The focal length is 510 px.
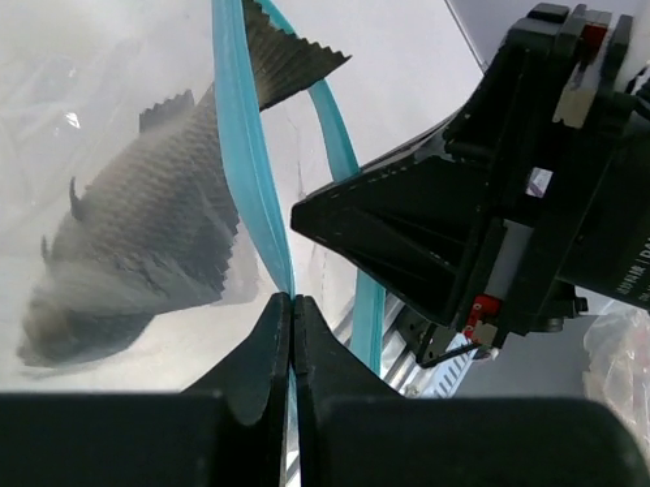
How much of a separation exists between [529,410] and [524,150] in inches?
4.70

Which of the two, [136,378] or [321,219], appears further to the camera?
[136,378]

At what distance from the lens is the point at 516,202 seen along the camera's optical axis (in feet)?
0.49

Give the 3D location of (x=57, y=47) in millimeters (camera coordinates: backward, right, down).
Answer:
(-336, -183, -134)

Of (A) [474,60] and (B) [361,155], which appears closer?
(B) [361,155]

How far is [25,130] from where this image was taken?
0.32 metres

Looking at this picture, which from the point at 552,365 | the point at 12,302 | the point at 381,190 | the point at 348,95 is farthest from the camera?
the point at 552,365

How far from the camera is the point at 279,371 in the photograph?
88 millimetres

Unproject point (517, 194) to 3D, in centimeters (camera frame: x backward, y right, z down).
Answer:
(-14.7, 5.5, -1.4)

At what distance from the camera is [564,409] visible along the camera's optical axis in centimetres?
3.4

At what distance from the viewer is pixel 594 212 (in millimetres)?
147

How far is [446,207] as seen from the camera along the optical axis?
0.17 metres

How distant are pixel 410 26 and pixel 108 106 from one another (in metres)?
0.35

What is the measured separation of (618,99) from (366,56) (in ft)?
1.39

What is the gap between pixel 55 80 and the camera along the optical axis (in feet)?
1.09

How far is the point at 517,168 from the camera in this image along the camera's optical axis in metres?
0.14

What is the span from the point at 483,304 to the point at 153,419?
152 mm

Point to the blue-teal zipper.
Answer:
[242,120]
